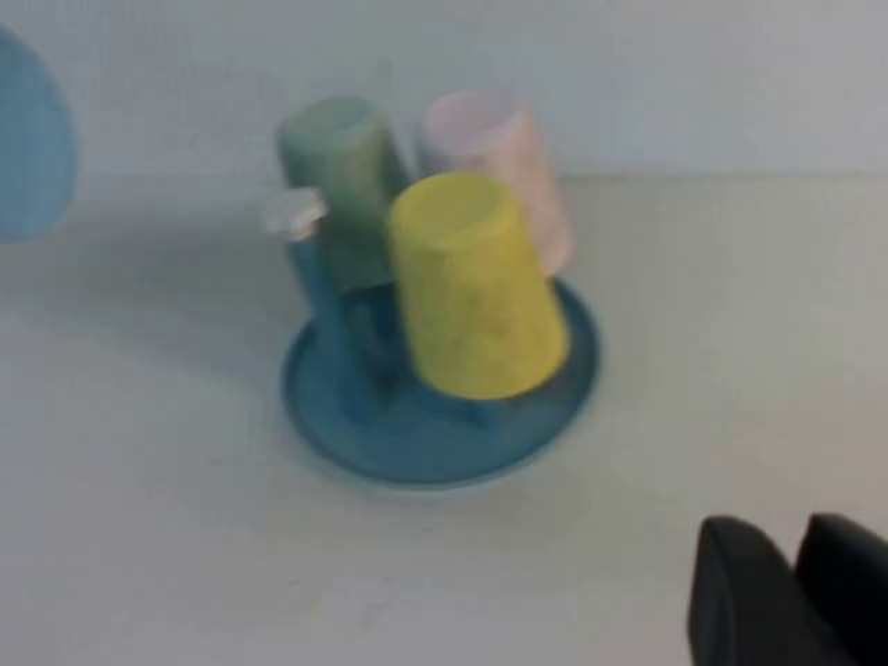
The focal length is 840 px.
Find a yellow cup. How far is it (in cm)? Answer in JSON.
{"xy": [482, 315], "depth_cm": 35.5}
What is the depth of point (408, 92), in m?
0.56
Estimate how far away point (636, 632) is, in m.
0.34
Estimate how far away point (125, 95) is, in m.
0.63
